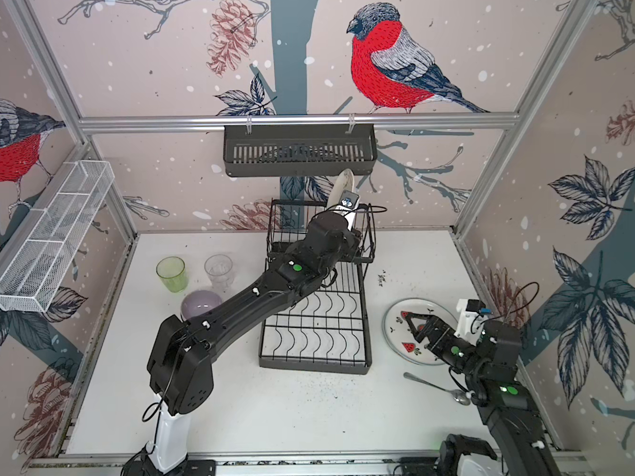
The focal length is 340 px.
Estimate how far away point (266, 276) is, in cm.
58.5
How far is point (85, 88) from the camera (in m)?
0.897
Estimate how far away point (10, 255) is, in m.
0.693
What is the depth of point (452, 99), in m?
0.930
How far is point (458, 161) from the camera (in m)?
1.067
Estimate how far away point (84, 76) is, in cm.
87.5
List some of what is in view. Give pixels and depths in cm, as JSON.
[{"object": "lilac ceramic bowl", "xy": [192, 306], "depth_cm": 94.1}, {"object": "strawberry pattern plate", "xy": [397, 331], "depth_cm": 96.3}, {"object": "clear glass cup", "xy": [219, 267], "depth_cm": 108.9}, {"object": "cream plate", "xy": [345, 178], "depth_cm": 87.0}, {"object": "green glass cup", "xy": [171, 269], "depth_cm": 102.7}, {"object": "black two-tier dish rack", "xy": [328, 331], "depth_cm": 96.1}]
